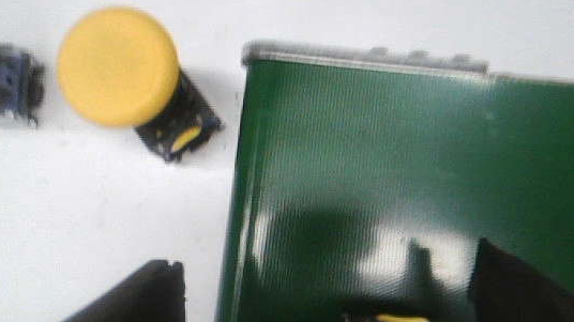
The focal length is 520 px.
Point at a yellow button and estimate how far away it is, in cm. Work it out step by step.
Location: (117, 61)
Endpoints: (57, 66), (178, 66)
Size in the image = 178 - 57 = 121 px
Physical size: about 3.8 cm
Distance = focal length * physical size / size in the image = 520 * 3.8 / 121 = 16.3 cm
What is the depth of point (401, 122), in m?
0.172
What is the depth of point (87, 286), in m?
0.236
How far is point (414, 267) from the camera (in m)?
0.169
